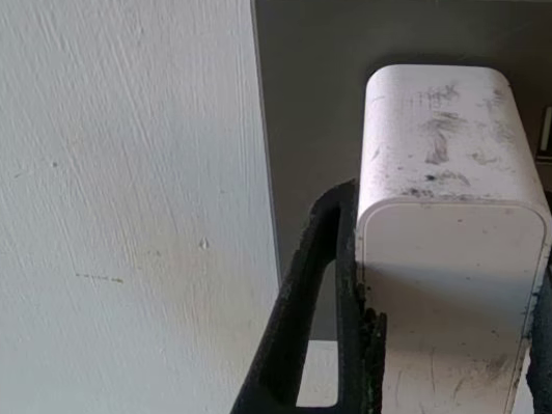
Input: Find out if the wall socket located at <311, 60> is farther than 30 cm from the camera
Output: No.
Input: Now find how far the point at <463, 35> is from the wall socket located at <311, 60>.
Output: 2.9 cm.
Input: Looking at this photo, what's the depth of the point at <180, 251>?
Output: 18.2 cm.
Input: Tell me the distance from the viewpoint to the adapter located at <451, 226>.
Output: 9.5 cm.
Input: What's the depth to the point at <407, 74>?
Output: 12.3 cm.
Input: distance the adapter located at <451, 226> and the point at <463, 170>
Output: 0.9 cm.
